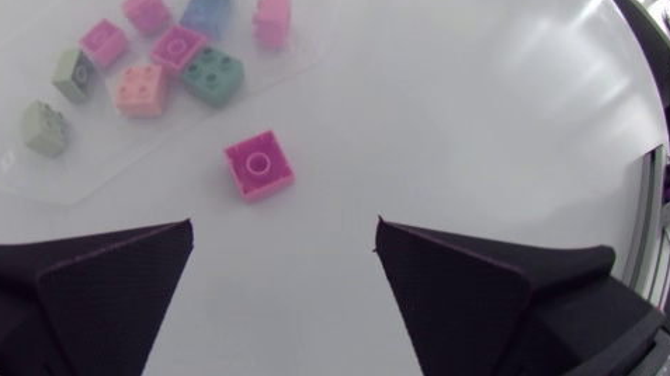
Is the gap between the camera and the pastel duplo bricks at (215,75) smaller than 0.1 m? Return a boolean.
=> False
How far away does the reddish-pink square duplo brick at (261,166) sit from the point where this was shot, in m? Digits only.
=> 0.181
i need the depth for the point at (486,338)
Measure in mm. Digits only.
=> 57
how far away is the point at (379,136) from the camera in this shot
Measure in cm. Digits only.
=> 21.5
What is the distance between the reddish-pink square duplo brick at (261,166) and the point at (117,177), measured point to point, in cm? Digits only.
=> 10.3
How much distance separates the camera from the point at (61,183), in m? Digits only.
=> 0.168
